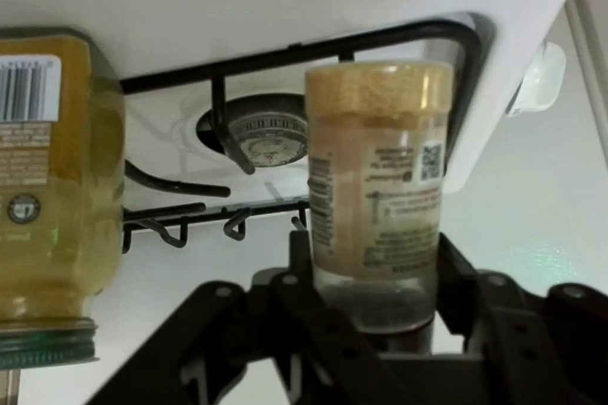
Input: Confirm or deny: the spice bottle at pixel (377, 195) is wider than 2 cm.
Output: yes
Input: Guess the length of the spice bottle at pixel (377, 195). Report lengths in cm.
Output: 7.8 cm
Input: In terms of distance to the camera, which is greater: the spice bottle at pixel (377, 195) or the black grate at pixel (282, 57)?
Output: the black grate
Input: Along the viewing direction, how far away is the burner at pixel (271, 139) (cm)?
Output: 28.0 cm
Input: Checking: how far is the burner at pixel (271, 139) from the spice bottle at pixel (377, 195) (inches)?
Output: 6.6 in
